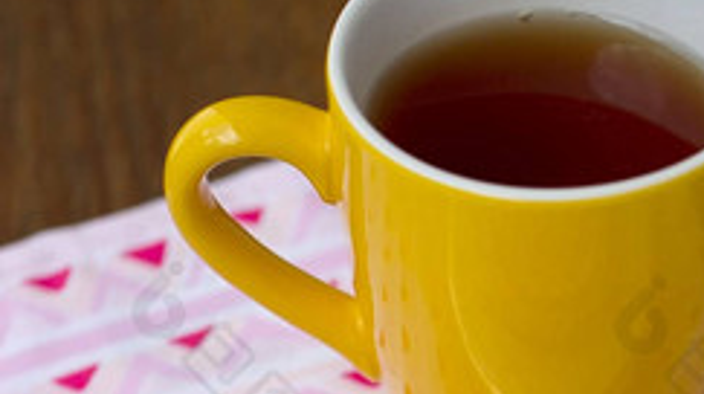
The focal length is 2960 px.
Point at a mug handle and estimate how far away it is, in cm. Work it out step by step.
Location: (236, 241)
Opposite edges: (210, 105), (372, 378)
Size in pixels = √((372 - 210)² + (378 - 105)²) = 317 px
True size ≈ 6.4 cm
Distance from the camera = focal length × true size / size in pixels = 2960 × 6.4 / 317 = 59.8 cm
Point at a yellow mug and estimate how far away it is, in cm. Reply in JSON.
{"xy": [508, 265], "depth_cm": 56.1}
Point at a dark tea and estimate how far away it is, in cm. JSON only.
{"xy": [549, 102], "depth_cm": 60.0}
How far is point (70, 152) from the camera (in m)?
0.715
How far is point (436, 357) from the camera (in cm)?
58.7
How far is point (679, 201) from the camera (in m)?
0.556
